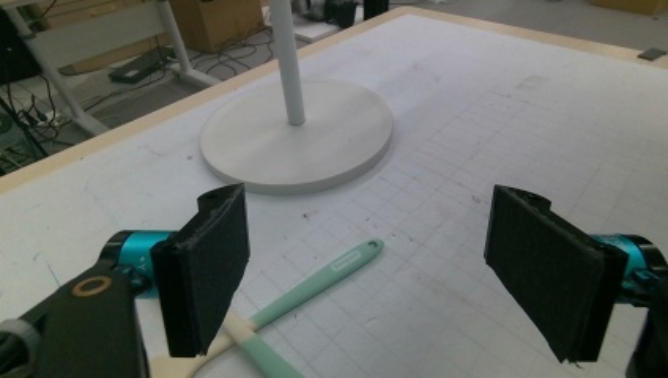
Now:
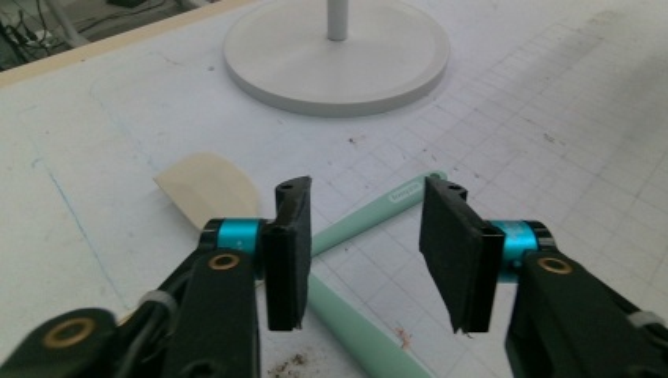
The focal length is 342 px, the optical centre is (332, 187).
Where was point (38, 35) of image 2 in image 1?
[48, 115]
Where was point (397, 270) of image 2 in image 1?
[337, 331]
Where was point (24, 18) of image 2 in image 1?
[35, 102]
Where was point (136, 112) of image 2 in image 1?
[124, 203]
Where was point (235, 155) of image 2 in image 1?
hidden
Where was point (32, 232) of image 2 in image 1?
hidden
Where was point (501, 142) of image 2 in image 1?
[434, 206]
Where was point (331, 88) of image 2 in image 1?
[288, 170]
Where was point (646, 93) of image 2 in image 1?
[562, 151]
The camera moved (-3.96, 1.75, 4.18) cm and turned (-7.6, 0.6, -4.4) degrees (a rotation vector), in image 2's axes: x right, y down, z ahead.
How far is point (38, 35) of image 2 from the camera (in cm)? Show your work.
Match in image 1: (48, 115)
Lens distortion: small
With the camera's turn undone = (48, 115) rotated by (7.6, -0.6, 4.4) degrees = (38, 42)
Shift in y = 42 - 35 = 7 px, too small to triangulate
Depth ≈ 141.7 cm
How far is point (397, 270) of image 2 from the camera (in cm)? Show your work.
Match in image 1: (337, 331)
Lens distortion: small
With the camera's turn undone = (337, 331) rotated by (7.6, -0.6, 4.4) degrees = (324, 280)
Shift in x = 324 - 397 = -73 px
Pixels from centre = 324 - 332 = -8 px
Depth = (focal length * move right - pixels from centre * move ahead) / shift = (342 * (-3.96) - (-8) * 4.18) / (-73) = (-1354.32 - (-33.44)) / (-73) = -1320.88 / (-73) = 18.1 cm
